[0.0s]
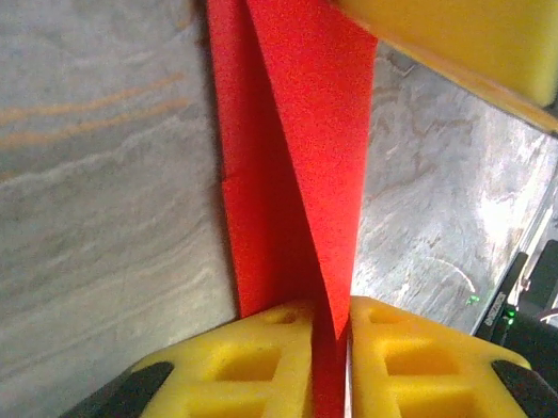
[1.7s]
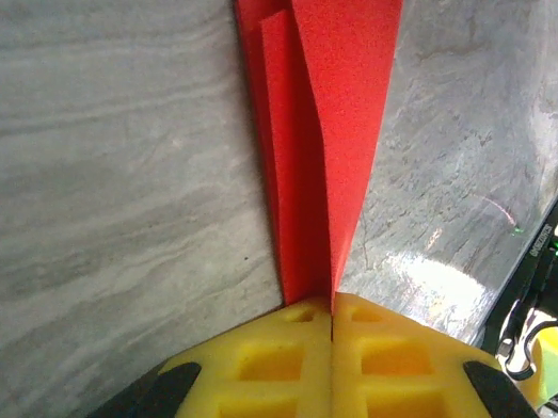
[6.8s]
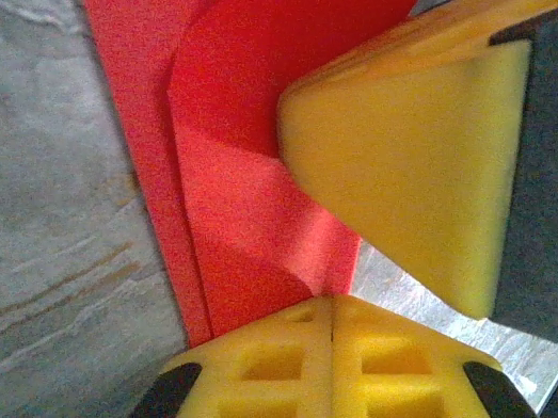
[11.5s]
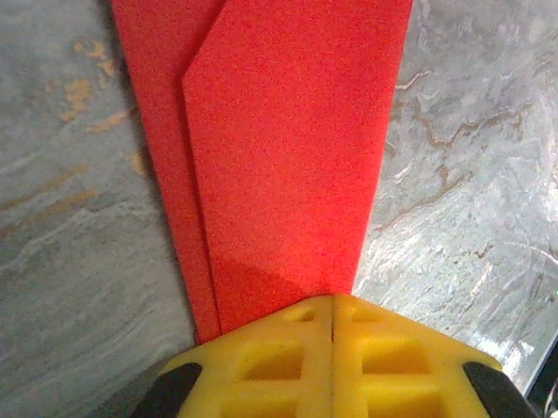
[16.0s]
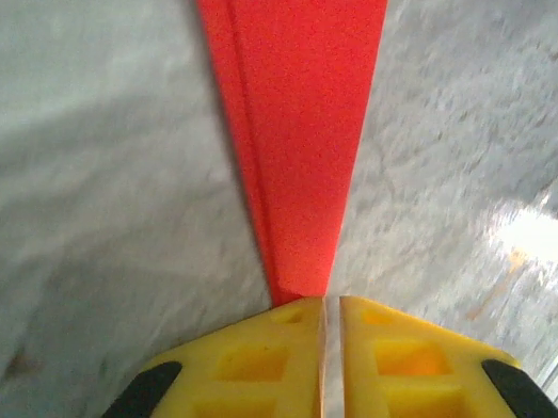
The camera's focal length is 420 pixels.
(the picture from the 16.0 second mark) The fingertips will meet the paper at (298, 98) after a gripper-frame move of 0.6 cm left, 5.0 cm up and 0.3 cm forward.
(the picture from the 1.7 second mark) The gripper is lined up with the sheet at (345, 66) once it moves 0.2 cm right and 5.5 cm up.
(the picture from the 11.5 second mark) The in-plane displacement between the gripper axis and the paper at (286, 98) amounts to 0.7 cm left and 5.1 cm up.
